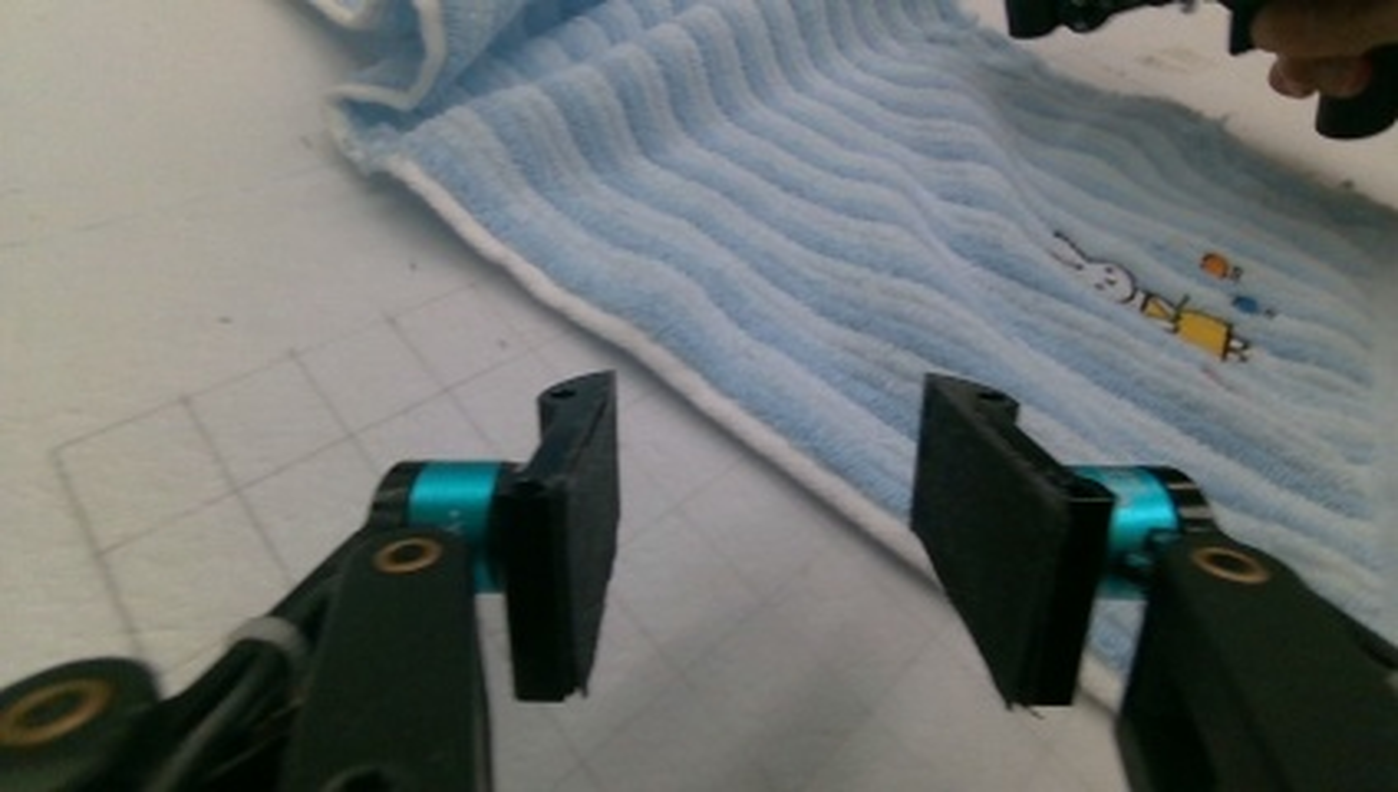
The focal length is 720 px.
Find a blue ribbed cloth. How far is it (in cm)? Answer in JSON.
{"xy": [802, 189], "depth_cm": 21.0}
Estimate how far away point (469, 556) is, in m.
0.067
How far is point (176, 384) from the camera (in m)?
0.133
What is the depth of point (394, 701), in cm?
4.9
